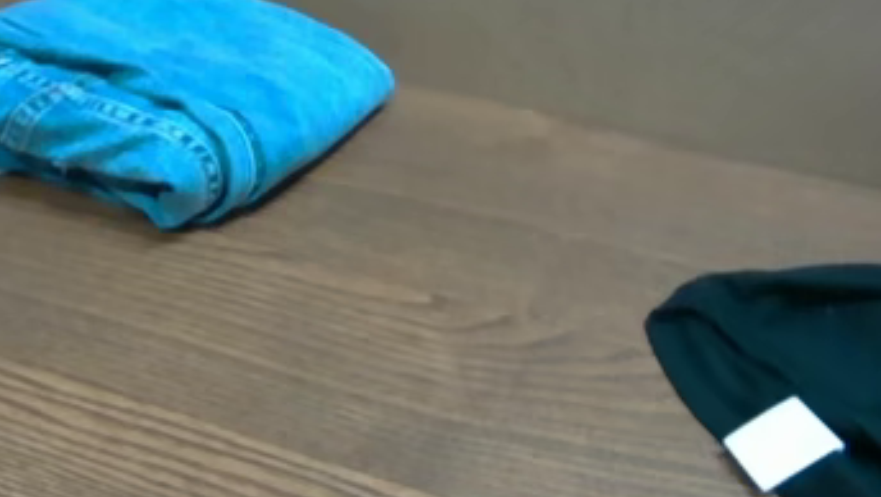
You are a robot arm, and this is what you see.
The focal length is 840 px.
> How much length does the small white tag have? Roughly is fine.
37 millimeters
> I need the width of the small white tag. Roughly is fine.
26 millimeters
